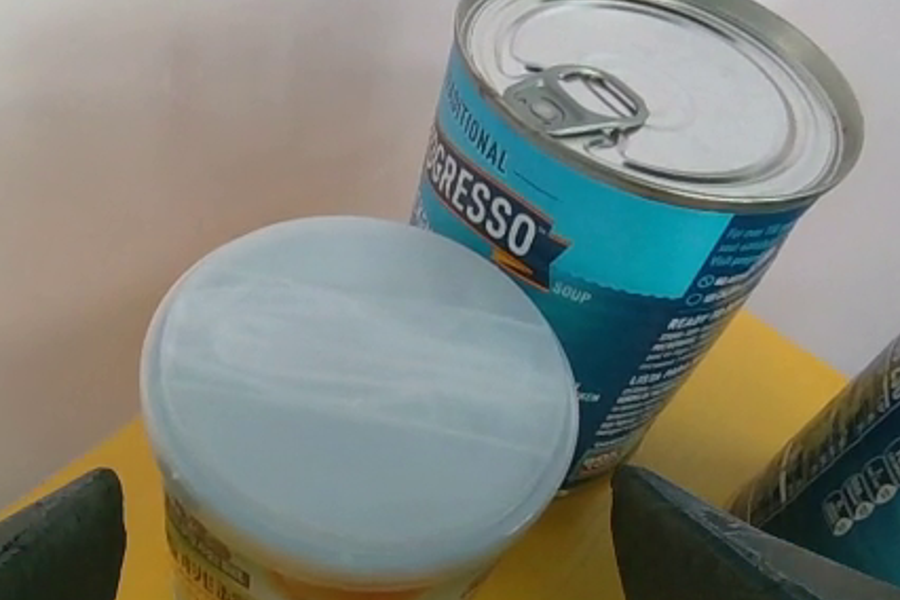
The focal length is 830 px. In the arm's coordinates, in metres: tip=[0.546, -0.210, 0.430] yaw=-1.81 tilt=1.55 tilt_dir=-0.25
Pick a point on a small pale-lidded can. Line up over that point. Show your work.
Small pale-lidded can: pixel (360, 408)
Where the gripper would land: (366, 490)
Offset right in the image ≈ -0.004 m
Offset up in the image ≈ 0.001 m
Image right, in the arm's axes = (cos(yaw), sin(yaw)) = (cos(-1.81), sin(-1.81)) = (-0.237, -0.972)
Image up, in the arm's axes = (-sin(yaw), cos(yaw)) = (0.972, -0.237)
Move = offset right · image right + offset up · image up = -0.004 · (-0.237, -0.972) + 0.001 · (0.972, -0.237) = (0.002, 0.004) m
Target = tip + move = (0.546, -0.210) + (0.002, 0.004) = (0.548, -0.206) m
Length of the move = √(0.002² + 0.004²) = 0.004 m
Lined up before the move (within 0.02 m)? 0.004 < 0.02, so yes
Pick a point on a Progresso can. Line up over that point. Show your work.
Progresso can: pixel (641, 127)
Where the gripper would land: (366, 490)
Offset right in the image ≈ 0.047 m
Offset up in the image ≈ 0.059 m
Image right, in the arm's axes = (cos(yaw), sin(yaw)) = (cos(-1.81), sin(-1.81)) = (-0.237, -0.972)
Image up, in the arm's axes = (-sin(yaw), cos(yaw)) = (0.972, -0.237)
Move = offset right · image right + offset up · image up = 0.047 · (-0.237, -0.972) + 0.059 · (0.972, -0.237) = (0.046, -0.060) m
Target = tip + move = (0.546, -0.210) + (0.046, -0.060) = (0.592, -0.270) m
Length of the move = √(0.046² + (-0.060)²) = 0.076 m
Lined up before the move (within 0.02 m)? 0.076 ≥ 0.02, so no
